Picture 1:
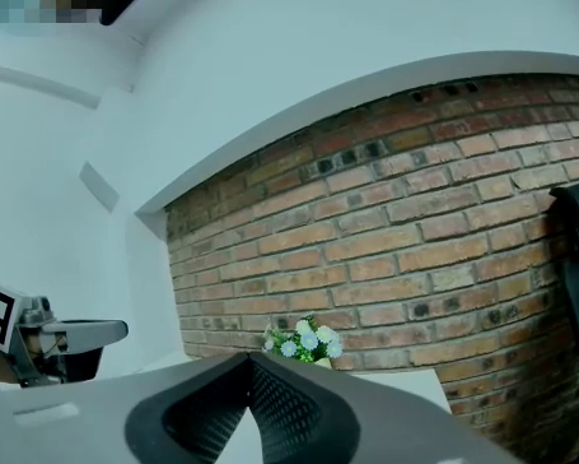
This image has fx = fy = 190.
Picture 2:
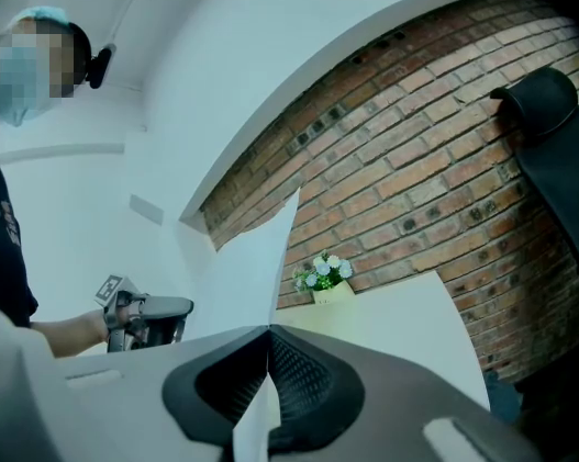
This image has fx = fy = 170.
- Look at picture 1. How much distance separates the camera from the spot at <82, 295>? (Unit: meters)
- 0.454 metres
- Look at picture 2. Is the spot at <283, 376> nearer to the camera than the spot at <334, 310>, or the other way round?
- the spot at <283, 376>
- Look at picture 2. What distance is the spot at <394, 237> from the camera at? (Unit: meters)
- 0.454 metres
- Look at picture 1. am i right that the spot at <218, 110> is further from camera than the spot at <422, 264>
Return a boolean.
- true
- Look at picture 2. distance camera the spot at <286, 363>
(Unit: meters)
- 0.077 metres
